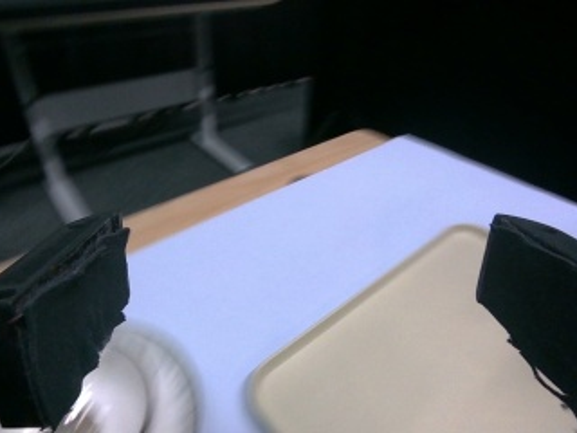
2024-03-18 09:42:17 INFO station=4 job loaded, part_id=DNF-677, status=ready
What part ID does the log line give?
The part ID is DNF-677.
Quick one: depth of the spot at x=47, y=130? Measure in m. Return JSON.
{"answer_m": 1.51}
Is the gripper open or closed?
The gripper is open, with its two dark fingers far apart.
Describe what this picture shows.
A slightly blurry view between two dark gripper fingers shows a white-topped table with a wooden edge, holding a beige tray and a round white plate-like object, with a metal frame in the dark background.
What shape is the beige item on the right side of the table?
Rectangular with rounded corners.
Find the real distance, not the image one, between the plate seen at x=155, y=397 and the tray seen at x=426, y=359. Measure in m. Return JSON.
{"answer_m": 0.24}
